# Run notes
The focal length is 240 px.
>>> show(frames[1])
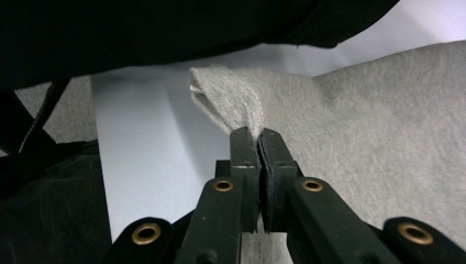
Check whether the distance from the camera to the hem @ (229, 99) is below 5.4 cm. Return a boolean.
false
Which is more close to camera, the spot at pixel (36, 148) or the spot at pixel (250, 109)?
the spot at pixel (250, 109)
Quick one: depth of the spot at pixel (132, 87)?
18.4 cm
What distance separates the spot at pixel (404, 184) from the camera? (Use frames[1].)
15.9 cm
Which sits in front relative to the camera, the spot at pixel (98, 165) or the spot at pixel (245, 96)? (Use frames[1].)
the spot at pixel (245, 96)
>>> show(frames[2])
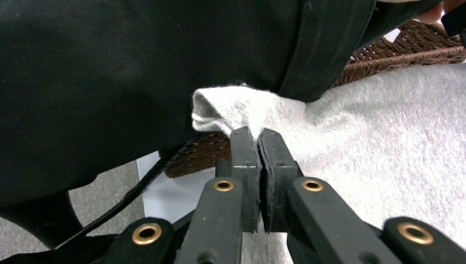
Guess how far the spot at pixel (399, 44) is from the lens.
35.7 cm
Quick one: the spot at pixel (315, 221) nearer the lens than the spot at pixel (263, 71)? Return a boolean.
true
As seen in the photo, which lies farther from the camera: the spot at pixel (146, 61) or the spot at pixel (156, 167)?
the spot at pixel (156, 167)
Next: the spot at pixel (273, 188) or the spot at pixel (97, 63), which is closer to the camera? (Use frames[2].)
the spot at pixel (273, 188)
